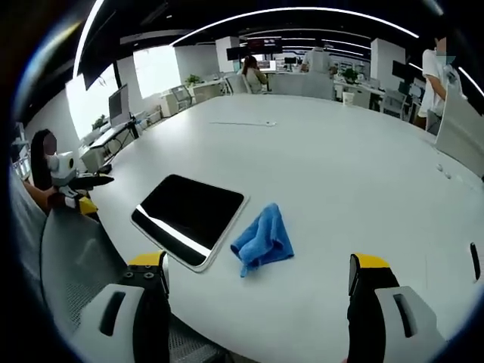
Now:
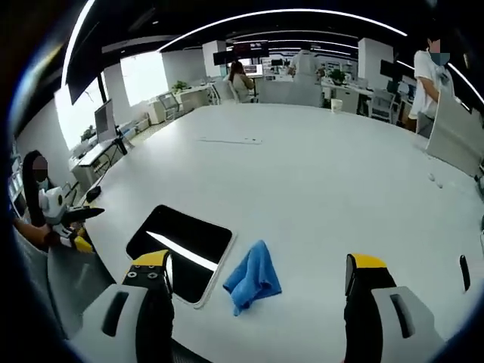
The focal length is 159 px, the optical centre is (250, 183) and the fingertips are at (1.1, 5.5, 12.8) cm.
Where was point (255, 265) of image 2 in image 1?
[267, 224]
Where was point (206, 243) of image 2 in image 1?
[215, 207]
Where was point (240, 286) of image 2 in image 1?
[249, 244]
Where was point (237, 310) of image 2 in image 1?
[244, 269]
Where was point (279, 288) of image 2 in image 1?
[291, 251]
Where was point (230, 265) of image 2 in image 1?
[240, 227]
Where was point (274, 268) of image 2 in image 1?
[286, 230]
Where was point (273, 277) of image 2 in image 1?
[285, 239]
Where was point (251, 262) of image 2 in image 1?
[263, 220]
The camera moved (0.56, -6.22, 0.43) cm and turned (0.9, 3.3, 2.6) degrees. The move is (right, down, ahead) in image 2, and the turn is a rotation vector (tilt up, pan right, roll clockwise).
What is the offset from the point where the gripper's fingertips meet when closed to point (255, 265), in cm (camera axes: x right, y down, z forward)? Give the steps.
In image 1: (267, 224)
Lens distortion: too large to triangulate
Depth by eye ≈ 21.6 cm
Right of the camera ≈ 0.8 cm
Down from the camera ≈ 12.3 cm
From the fingertips = (right, down, depth) − fingertips = (0.8, 12.3, 21.6) − (1.1, 5.5, 12.8) = (-0.3, 6.8, 8.8) cm
If I closed now, would that point be between the fingertips? no
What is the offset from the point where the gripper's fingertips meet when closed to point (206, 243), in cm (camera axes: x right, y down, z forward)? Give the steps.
In image 1: (215, 207)
Lens distortion: too large to triangulate
Depth by eye ≈ 27.1 cm
Right of the camera ≈ -8.2 cm
Down from the camera ≈ 11.2 cm
From the fingertips = (right, down, depth) − fingertips = (-8.2, 11.2, 27.1) − (1.1, 5.5, 12.8) = (-9.3, 5.7, 14.3) cm
If I closed now, would that point be between the fingertips? no
